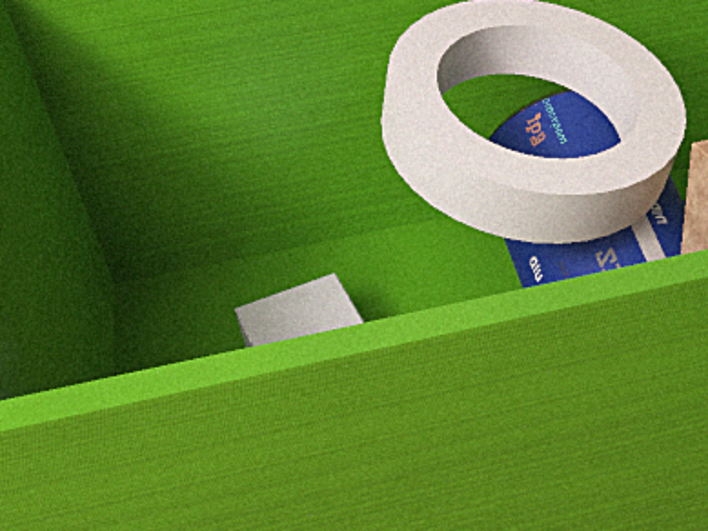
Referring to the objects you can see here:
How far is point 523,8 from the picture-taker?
43.0 centimetres

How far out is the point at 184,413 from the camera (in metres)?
0.27

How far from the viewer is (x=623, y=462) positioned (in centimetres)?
30.7

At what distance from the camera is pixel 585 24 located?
0.43m

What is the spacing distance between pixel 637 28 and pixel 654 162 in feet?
0.51

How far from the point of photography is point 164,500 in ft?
0.94

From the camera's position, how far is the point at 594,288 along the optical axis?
0.27 meters

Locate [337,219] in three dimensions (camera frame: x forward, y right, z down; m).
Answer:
(0.554, -0.008, -0.023)

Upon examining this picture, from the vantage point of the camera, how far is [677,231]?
0.41 meters

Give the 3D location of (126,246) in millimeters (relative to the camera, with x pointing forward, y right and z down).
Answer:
(546, -108, -9)

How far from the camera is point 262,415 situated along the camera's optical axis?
272 millimetres

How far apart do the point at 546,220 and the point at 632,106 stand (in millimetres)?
69

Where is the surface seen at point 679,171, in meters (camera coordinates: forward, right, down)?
(0.563, 0.171, -0.050)

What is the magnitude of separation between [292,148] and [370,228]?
0.06 meters

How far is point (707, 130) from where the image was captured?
55.0 centimetres
